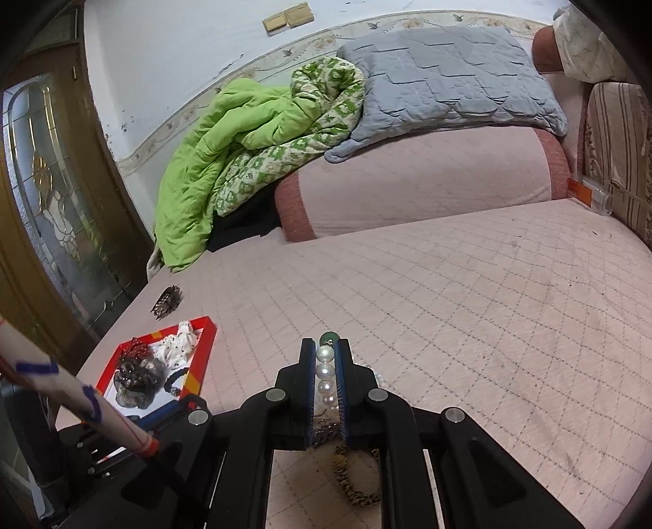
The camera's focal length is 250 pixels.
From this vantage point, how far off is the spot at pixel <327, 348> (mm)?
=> Maybe 116 mm.
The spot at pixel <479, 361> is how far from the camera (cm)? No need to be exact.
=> The camera is 21 cm from the spot at pixel <479, 361>.
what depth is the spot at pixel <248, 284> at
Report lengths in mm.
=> 498 mm or so.
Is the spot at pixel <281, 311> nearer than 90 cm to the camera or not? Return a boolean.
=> true
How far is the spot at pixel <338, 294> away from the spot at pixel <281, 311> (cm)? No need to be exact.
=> It's about 9 cm.
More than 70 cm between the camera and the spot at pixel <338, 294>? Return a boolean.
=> false
